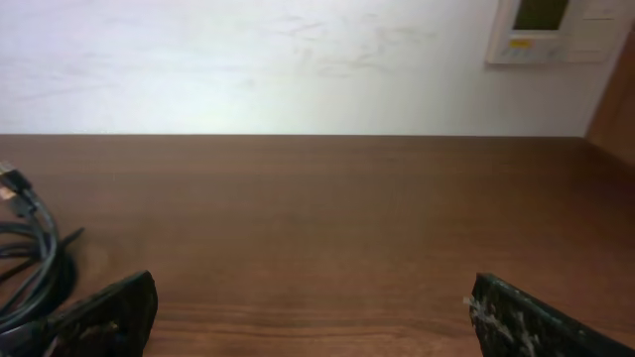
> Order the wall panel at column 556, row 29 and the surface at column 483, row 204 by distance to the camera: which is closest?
The surface at column 483, row 204.
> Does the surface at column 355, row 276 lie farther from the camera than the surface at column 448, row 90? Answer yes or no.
No.
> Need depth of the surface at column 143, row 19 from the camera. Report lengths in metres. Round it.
0.52 metres.
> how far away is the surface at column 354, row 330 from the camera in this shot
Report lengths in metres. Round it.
0.27 metres.
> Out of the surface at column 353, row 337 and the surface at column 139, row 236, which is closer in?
The surface at column 353, row 337.
